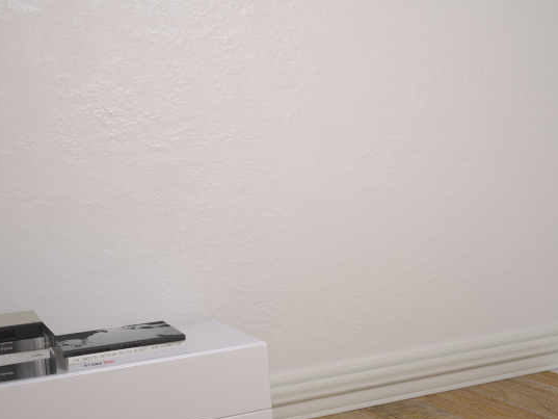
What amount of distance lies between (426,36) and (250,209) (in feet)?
3.17

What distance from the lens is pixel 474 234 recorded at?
361 cm

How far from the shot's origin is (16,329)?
2.49m

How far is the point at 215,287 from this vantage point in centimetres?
321

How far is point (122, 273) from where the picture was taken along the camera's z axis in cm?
309

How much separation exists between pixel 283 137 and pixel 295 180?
6.3 inches

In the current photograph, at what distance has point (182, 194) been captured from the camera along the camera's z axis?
3157mm

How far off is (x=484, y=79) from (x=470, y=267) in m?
0.75

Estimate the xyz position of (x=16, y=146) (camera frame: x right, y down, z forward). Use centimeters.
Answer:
(-83, -20, 295)

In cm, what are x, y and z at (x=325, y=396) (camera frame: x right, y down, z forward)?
(17, 69, 336)

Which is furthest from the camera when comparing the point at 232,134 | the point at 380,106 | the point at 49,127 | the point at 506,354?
the point at 506,354

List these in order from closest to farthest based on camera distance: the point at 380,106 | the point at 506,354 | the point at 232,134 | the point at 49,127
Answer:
the point at 49,127 → the point at 232,134 → the point at 380,106 → the point at 506,354

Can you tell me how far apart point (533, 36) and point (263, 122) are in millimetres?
1230

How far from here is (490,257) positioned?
3.64 meters

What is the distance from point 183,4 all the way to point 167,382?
129 centimetres

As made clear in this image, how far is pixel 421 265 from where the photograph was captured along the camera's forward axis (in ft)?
11.6

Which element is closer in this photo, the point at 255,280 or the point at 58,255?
the point at 58,255

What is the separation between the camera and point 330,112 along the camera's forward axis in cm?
336

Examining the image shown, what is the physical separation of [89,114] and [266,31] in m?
0.69

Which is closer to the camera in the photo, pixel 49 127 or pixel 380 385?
pixel 49 127

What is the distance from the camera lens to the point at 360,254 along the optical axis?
3.42 m

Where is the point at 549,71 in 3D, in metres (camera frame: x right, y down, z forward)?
(1.10, -0.57, 3.72)
